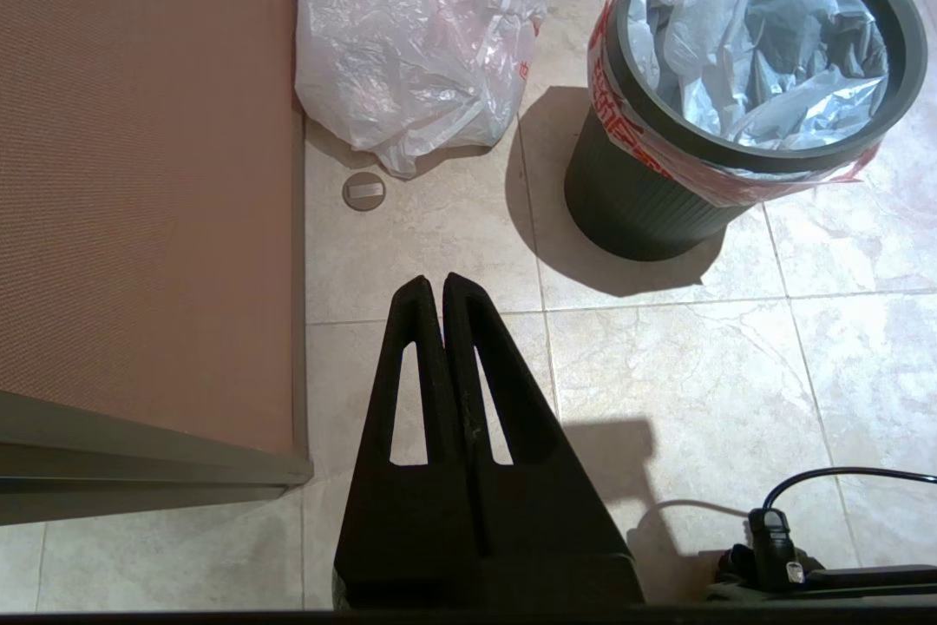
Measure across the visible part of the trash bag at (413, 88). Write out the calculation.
Actual size ≈ 29.1 cm
Opposite edges: (296, 88), (523, 88)
Size in the image = 523 - 296 = 227 px
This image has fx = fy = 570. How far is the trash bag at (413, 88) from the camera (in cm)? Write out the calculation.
Distance = focal length * actual size / size in the image = 570 * 29.1 / 227 = 73.1 cm
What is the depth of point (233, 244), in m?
0.451
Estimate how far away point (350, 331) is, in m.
0.706
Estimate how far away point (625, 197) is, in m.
0.592
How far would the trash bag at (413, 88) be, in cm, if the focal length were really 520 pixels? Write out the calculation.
Distance = focal length * actual size / size in the image = 520 * 29.1 / 227 = 66.7 cm
